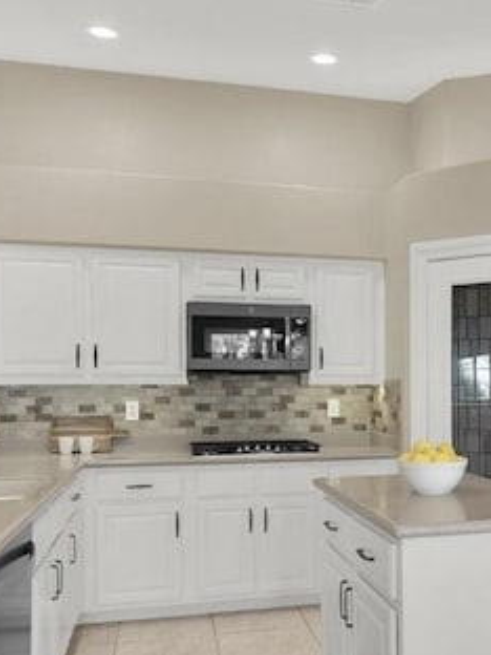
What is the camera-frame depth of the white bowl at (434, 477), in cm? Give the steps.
Edges: (402, 475), (466, 472)
True span across the line of sight ≈ 21.9 cm
Span in pixels = √((466 − 402)² + (475 − 472)²) = 64 px
Focal length ≈ 720 px
Depth = focal length × true span / span in pixels = 720 × 21.9 / 64 = 246.4 cm
